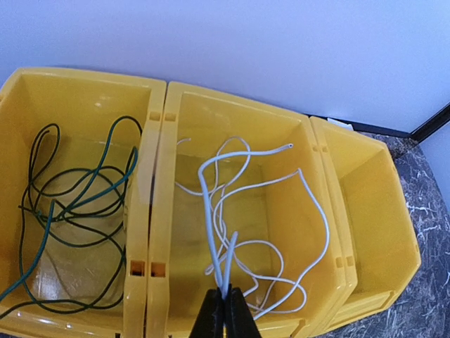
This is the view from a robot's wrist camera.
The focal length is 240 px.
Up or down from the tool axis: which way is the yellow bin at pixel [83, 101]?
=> up
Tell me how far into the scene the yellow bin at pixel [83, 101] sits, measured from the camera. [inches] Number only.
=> 6.1
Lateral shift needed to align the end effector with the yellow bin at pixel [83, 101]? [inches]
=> 4.1 left
